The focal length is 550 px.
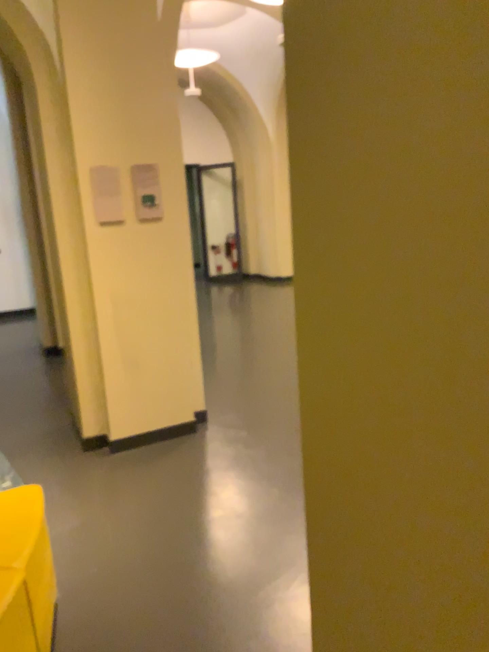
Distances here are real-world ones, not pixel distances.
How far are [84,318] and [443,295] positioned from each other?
9.99 ft

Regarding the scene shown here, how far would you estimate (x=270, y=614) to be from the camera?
1963 mm

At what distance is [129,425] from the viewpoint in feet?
11.3

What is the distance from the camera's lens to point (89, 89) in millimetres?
2994

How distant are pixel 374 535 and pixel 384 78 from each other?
1.55 feet

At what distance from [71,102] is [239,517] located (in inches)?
92.7

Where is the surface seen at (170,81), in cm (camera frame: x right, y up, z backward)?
(-41, 134, -311)

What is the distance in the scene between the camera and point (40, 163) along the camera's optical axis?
3.19 metres

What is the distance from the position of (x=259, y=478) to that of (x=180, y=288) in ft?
4.20

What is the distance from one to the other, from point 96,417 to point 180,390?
545mm

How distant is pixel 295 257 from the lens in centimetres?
68

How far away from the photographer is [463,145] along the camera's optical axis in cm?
43

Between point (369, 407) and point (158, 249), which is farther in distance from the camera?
point (158, 249)

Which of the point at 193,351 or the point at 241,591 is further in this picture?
the point at 193,351

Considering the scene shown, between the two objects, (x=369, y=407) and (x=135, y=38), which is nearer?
(x=369, y=407)

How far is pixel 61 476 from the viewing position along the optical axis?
3117mm

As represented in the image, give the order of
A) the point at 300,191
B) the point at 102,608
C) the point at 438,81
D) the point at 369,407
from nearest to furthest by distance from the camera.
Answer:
the point at 438,81 < the point at 369,407 < the point at 300,191 < the point at 102,608

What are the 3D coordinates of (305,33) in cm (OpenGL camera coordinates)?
(7, 31, -60)

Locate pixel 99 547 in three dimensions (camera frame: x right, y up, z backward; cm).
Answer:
(-64, -101, -244)

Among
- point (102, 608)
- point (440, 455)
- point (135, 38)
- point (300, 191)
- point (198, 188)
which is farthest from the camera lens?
point (198, 188)

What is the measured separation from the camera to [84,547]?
2449mm

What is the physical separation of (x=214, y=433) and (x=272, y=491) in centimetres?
87

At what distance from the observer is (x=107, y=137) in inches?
121
